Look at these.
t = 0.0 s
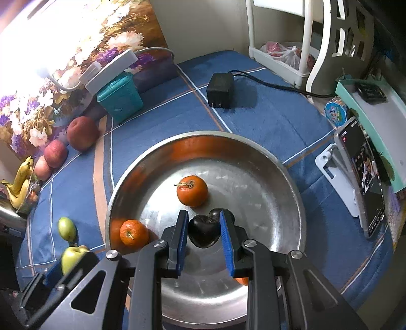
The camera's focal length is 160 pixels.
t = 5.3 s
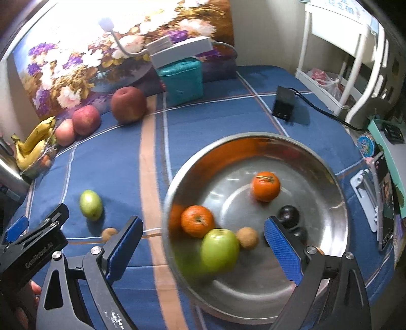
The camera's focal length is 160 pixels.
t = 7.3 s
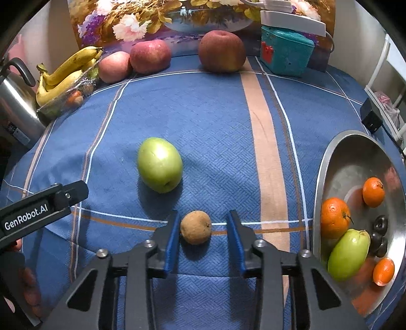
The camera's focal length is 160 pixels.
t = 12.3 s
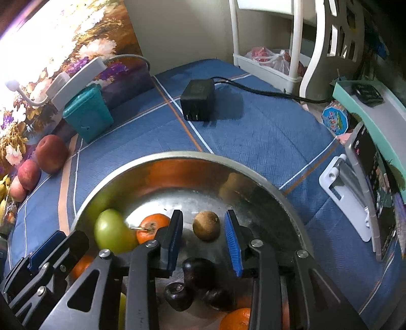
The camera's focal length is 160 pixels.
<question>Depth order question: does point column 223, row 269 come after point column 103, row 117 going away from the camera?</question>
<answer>no</answer>
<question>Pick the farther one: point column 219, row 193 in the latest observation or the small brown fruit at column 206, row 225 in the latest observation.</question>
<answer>Point column 219, row 193 in the latest observation, it's more distant.</answer>
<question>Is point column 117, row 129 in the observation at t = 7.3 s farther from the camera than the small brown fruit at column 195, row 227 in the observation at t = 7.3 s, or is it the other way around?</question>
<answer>Point column 117, row 129 in the observation at t = 7.3 s sits farther back.</answer>
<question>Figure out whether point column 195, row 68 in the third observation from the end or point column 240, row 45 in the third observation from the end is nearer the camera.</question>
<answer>Point column 195, row 68 in the third observation from the end is nearer.</answer>
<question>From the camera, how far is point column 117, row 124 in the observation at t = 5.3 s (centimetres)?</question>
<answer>I'd say 29.3 cm.</answer>
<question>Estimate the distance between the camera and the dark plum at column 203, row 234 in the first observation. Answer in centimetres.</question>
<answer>The camera is 11.0 cm from the dark plum at column 203, row 234 in the first observation.</answer>
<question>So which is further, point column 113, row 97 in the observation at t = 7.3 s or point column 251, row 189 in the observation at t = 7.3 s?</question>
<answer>Point column 113, row 97 in the observation at t = 7.3 s sits farther back.</answer>
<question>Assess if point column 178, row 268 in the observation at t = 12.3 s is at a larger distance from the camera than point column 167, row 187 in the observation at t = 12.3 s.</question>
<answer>no</answer>
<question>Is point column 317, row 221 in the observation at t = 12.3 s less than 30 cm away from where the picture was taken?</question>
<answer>yes</answer>
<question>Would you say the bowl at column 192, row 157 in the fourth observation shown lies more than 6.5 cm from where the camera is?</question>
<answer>yes</answer>
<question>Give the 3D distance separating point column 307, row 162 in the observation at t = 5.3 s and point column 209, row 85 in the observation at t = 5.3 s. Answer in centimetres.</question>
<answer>Close to 27.6 cm.</answer>
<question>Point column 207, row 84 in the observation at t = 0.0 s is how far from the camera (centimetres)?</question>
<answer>I'd say 29.1 cm.</answer>
